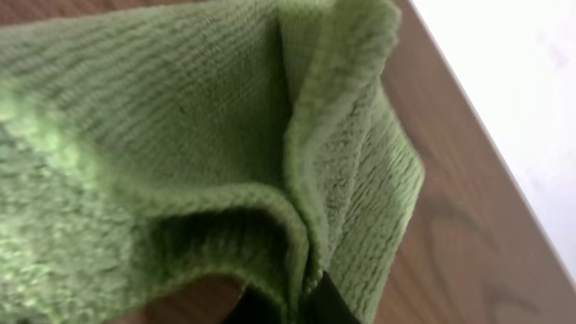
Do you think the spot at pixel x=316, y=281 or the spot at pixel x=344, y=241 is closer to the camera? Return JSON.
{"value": "spot at pixel x=316, y=281"}
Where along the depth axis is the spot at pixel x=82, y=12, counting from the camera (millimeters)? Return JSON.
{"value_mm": 109}
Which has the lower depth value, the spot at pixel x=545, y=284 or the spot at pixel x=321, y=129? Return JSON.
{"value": "spot at pixel x=321, y=129"}
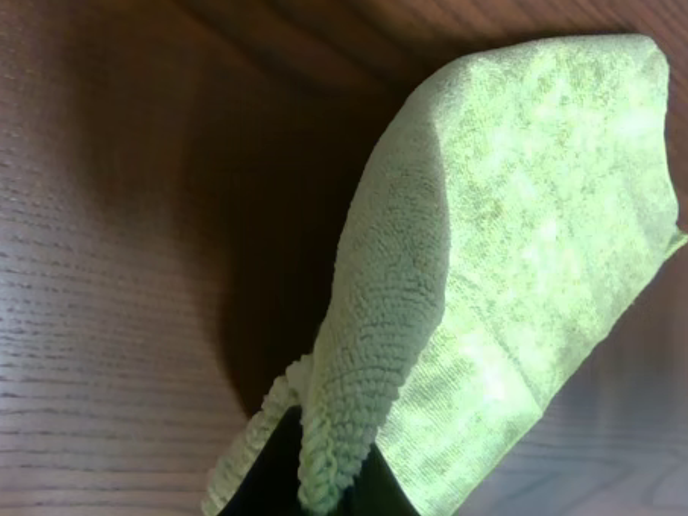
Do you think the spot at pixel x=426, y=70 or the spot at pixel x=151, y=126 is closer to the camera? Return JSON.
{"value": "spot at pixel x=151, y=126"}
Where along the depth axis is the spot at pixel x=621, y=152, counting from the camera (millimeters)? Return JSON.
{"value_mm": 283}
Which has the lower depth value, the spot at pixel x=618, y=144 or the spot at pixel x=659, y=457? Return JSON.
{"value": "spot at pixel x=618, y=144"}
